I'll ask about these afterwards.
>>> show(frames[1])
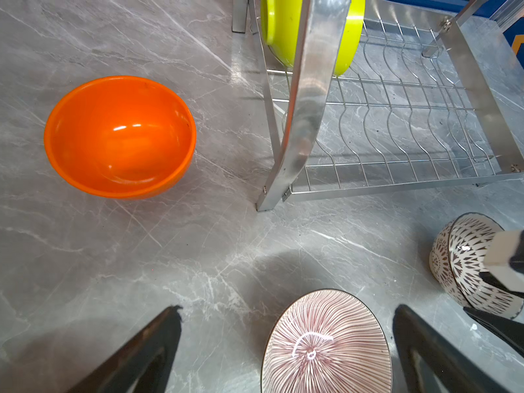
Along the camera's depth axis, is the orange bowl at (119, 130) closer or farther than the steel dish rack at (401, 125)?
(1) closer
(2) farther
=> 1
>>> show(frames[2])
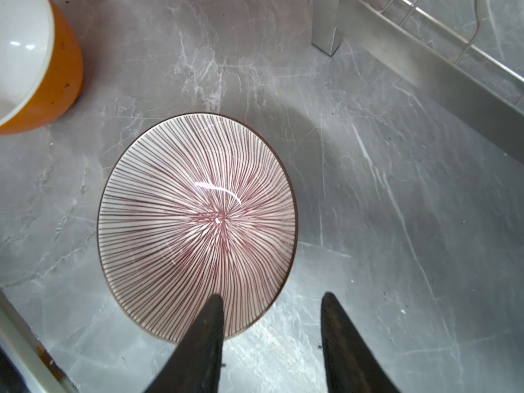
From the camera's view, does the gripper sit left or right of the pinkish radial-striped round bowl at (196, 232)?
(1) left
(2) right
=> 2
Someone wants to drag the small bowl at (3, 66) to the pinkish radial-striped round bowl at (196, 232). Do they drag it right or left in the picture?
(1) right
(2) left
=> 1
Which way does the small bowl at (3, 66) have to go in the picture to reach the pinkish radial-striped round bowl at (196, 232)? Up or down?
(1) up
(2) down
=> 2
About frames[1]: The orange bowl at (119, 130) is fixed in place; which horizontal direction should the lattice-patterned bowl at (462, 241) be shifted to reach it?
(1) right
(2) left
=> 2
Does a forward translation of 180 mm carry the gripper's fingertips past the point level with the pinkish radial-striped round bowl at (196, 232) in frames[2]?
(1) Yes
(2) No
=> 1
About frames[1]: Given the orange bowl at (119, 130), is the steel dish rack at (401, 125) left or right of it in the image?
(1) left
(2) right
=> 2
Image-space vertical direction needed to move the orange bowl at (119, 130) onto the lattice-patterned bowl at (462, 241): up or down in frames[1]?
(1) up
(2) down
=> 2
